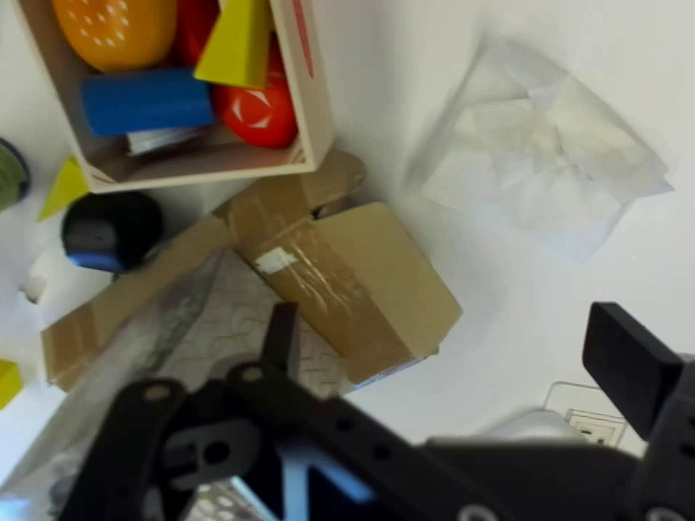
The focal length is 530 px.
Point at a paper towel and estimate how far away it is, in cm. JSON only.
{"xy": [539, 153], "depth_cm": 30.3}
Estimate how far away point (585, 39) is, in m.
0.27
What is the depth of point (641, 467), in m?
0.08
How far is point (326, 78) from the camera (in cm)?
29.9
